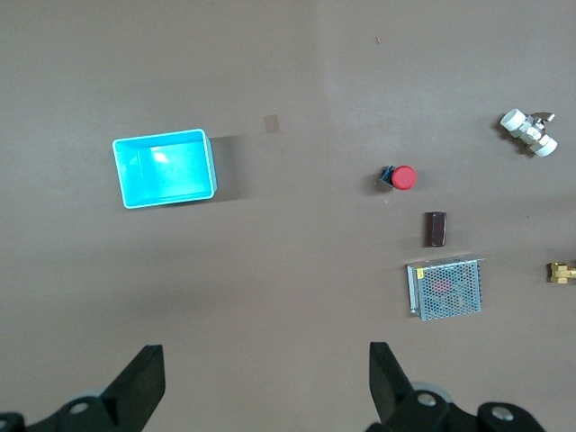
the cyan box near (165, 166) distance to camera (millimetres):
602
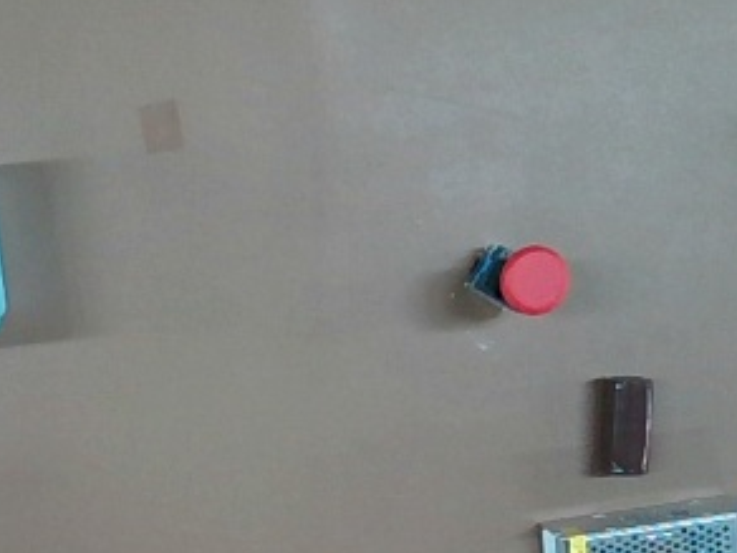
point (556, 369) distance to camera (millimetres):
646
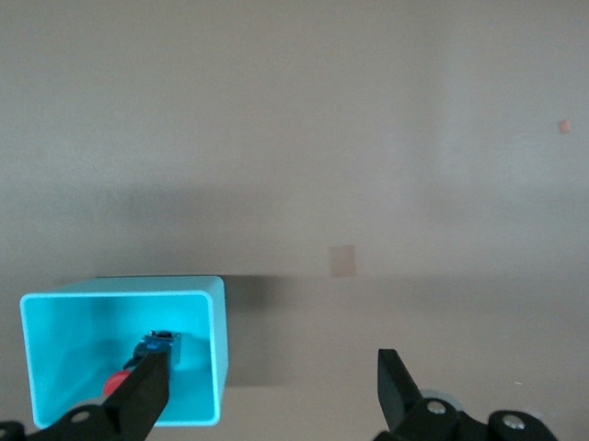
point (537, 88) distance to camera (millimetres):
303
